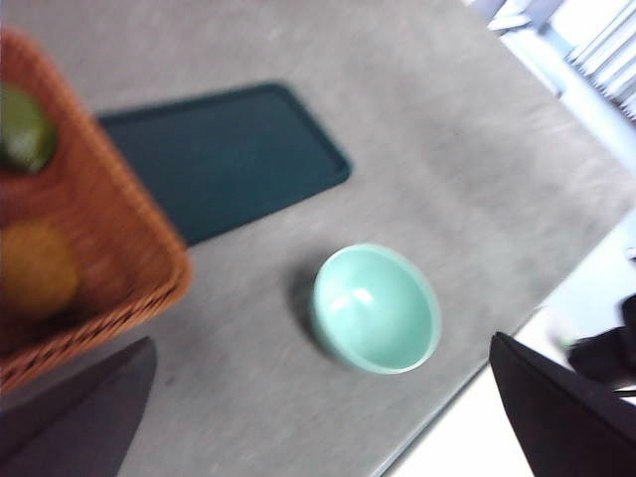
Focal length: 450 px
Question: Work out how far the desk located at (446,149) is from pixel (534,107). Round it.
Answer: 0.29 meters

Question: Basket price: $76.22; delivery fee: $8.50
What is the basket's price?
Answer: The basket's price is $76.22.

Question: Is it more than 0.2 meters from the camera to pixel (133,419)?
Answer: No

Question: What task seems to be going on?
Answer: A gripper seems to be moving items around on a tabletop, perhaps picking or placing one of them.

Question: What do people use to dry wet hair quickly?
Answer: A hair dryer

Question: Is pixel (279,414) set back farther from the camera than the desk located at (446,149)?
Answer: No

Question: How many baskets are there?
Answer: There is one basket.

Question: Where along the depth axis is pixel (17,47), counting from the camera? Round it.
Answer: 0.38 meters

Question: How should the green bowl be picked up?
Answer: Grip it gently by the rim and keep it level so it doesn't tip.

